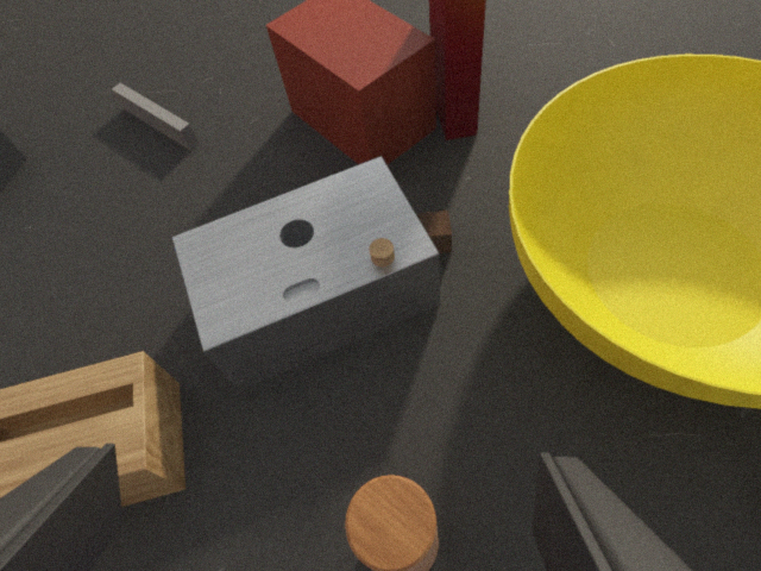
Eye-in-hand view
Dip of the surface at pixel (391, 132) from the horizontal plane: 90 degrees
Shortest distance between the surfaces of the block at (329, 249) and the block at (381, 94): 37 millimetres
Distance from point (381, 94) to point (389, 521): 251 millimetres
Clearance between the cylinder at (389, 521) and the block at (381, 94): 223 millimetres
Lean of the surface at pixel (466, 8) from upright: 0 degrees
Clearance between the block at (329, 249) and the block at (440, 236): 5 millimetres
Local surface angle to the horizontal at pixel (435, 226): 0 degrees
